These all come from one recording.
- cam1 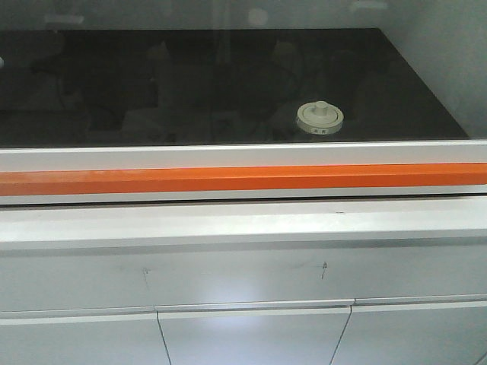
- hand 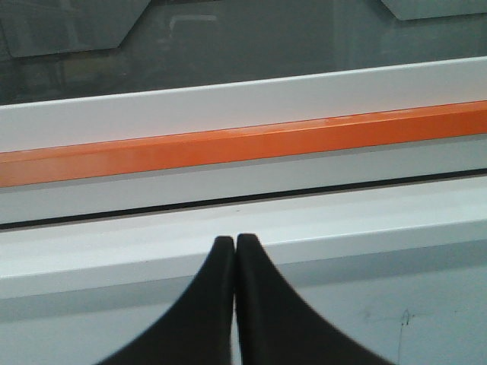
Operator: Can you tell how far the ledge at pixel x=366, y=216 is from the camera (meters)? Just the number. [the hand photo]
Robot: 0.298
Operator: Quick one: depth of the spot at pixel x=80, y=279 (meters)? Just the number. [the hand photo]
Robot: 0.281
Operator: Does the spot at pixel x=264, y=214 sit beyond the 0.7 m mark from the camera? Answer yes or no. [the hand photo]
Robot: No.
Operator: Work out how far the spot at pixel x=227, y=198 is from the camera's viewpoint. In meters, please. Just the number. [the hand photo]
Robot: 0.337
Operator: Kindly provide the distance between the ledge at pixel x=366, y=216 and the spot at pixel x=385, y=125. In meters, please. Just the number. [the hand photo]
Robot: 0.075
